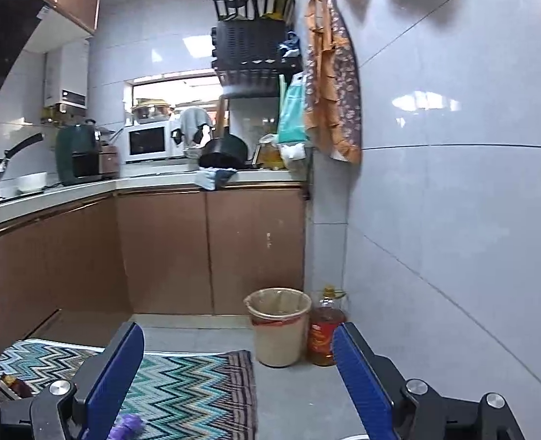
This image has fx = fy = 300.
When pixel (386, 374) and pixel (324, 239) are compared by camera distance, the farther is pixel (324, 239).
The camera sees the zigzag mat seen at (190, 402) at a depth of 0.428 m.
The distance from the camera to pixel (106, 189) is 1.224 m.
From the lens, pixel (176, 174) is about 1.343 m away.
The camera is separated from pixel (452, 95) by 0.479 m.
The range from the camera to pixel (463, 293) is 0.475 m.
